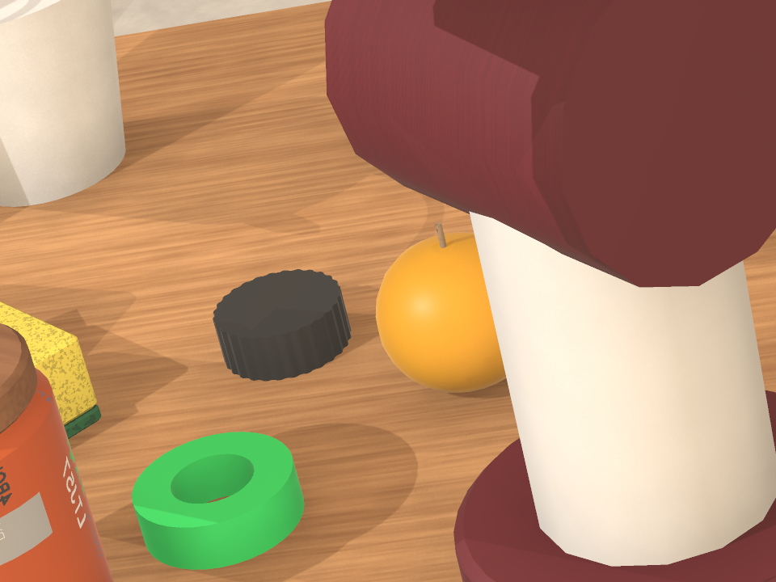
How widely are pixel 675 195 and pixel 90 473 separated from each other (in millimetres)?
354

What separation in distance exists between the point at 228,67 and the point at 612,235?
62.1 centimetres

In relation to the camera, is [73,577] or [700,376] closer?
[700,376]

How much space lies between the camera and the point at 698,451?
34.08 inches

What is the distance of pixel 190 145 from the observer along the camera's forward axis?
1.316m

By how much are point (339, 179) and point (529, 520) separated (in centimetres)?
36.1

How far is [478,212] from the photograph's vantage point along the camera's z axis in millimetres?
845

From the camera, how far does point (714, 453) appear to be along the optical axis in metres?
0.869

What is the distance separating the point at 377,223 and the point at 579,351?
1.204ft

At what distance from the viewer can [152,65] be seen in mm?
1409

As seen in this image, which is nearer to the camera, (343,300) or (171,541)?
(171,541)

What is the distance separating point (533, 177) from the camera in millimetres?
784

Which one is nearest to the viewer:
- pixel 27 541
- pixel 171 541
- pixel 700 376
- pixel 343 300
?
pixel 700 376

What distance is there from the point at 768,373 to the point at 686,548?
0.549ft

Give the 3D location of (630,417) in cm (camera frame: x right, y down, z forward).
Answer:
(7.6, 4.0, 85.6)

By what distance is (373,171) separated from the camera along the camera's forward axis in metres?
1.250

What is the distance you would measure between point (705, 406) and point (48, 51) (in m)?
0.488

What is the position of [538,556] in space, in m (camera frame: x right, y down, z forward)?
(0.050, 0.088, 0.902)

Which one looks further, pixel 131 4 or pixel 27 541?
pixel 131 4

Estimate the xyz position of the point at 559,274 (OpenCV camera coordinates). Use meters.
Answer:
(0.052, -0.005, 0.834)

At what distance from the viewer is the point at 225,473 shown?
3.392 feet

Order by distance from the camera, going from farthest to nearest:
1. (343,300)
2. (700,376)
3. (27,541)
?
(343,300) > (27,541) > (700,376)

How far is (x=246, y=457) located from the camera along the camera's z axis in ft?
3.358
